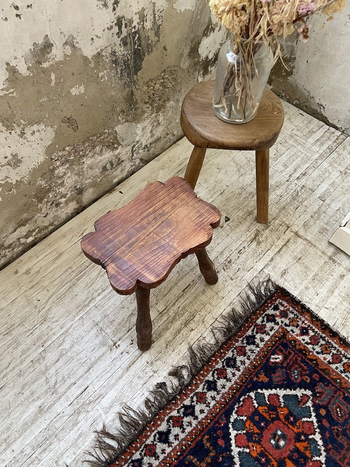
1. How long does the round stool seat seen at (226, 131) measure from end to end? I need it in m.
0.29 m
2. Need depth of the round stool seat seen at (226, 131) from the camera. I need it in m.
1.66 m
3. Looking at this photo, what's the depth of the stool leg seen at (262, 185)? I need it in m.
1.88 m
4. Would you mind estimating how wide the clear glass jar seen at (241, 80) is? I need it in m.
0.14 m
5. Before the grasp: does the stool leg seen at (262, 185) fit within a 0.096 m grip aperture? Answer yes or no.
yes
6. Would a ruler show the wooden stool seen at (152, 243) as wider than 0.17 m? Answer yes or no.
yes
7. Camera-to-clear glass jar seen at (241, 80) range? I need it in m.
1.57 m
